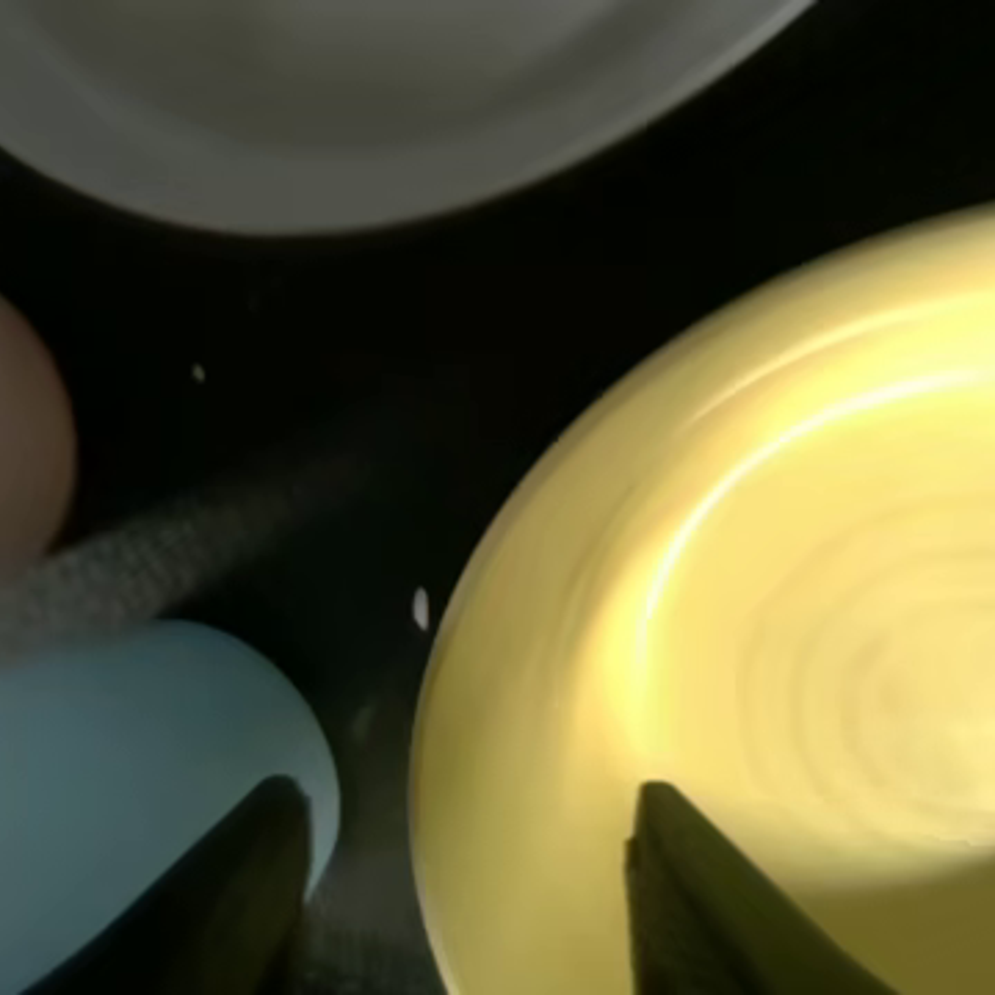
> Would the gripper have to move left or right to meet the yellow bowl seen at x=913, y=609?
right
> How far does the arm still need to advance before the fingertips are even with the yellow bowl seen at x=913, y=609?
roughly 27 millimeters
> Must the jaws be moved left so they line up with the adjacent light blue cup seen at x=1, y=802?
yes
